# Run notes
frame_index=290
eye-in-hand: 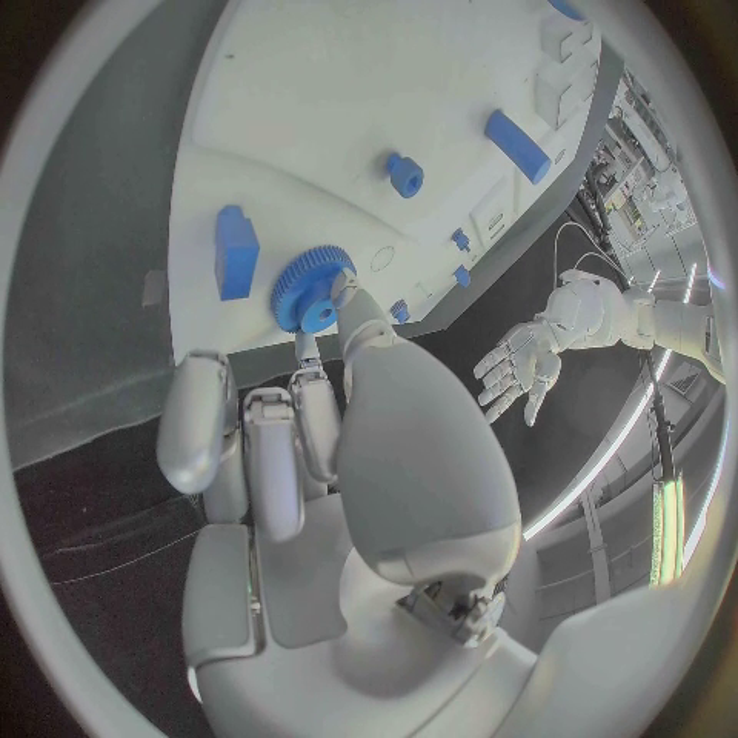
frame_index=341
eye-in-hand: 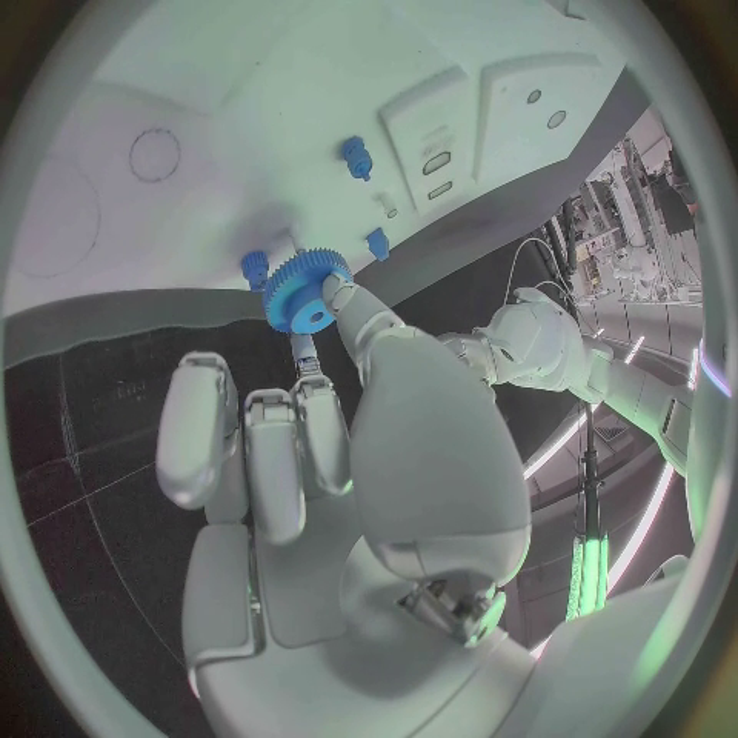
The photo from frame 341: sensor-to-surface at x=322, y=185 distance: 4.5 inches
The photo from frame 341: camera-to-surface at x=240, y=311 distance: 8.6 inches
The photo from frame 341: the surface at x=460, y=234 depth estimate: 11.8 inches
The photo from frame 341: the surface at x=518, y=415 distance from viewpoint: 39.1 inches
